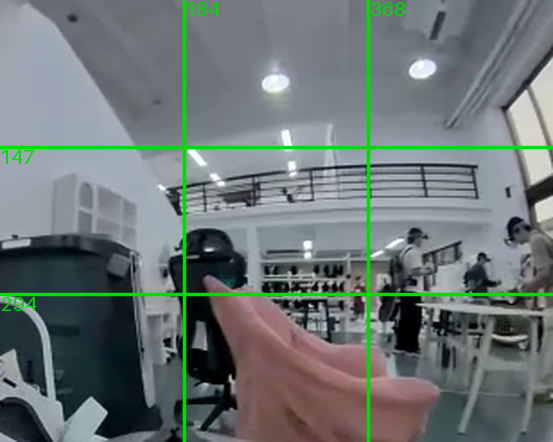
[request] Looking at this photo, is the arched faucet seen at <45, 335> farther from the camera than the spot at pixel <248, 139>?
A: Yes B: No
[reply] B: No
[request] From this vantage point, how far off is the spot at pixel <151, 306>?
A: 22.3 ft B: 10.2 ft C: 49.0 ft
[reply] B: 10.2 ft
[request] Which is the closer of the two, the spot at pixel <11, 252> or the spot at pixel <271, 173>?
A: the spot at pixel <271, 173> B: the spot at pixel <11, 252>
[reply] B: the spot at pixel <11, 252>
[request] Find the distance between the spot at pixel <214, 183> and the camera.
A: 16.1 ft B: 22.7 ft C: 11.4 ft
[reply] B: 22.7 ft
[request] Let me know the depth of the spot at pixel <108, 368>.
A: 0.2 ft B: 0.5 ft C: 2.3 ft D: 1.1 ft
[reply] C: 2.3 ft
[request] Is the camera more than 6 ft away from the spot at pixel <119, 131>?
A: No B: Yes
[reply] B: Yes
